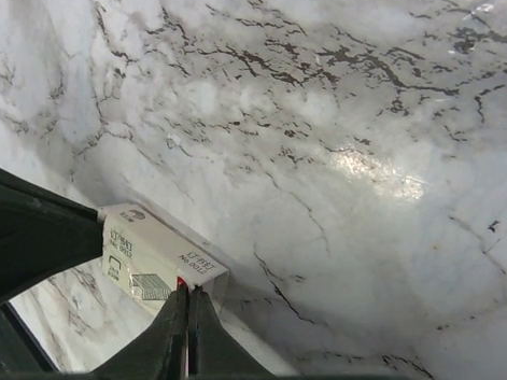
The small white box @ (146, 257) is positioned to the gripper's left.
Depth-wise, along the approach, the small white box lies in front of the fingers by 1.4 cm.
